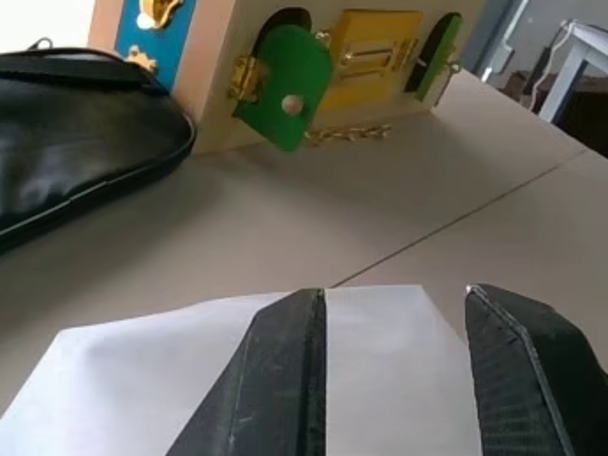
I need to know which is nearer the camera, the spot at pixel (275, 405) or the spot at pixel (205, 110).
Checking the spot at pixel (275, 405) against the spot at pixel (205, 110), the one with less depth is the spot at pixel (275, 405).
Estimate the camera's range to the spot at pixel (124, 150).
The spot at pixel (124, 150) appears at a camera distance of 37.2 centimetres.
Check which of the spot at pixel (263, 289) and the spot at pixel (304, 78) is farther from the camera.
Of the spot at pixel (263, 289) and the spot at pixel (304, 78), the one with the larger depth is the spot at pixel (304, 78).
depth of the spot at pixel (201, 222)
The spot at pixel (201, 222) lies at roughly 38.5 centimetres from the camera.
